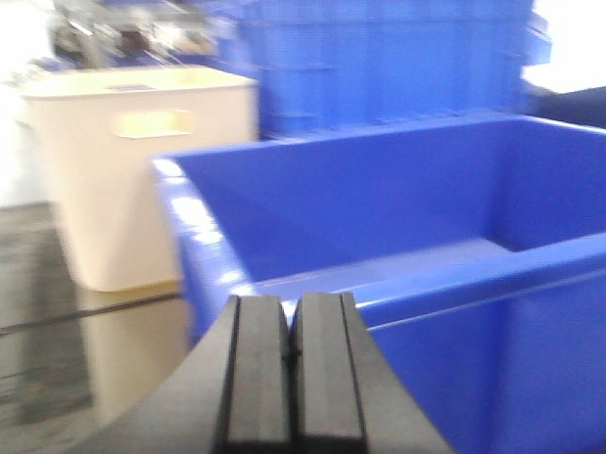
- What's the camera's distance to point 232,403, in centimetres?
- 7.7cm
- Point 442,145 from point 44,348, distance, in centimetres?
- 49.6cm
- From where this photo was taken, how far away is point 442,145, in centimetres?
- 60.2cm
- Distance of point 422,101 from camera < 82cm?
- Yep
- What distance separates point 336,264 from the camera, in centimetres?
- 59.8cm
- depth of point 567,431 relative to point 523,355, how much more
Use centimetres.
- 4.9cm
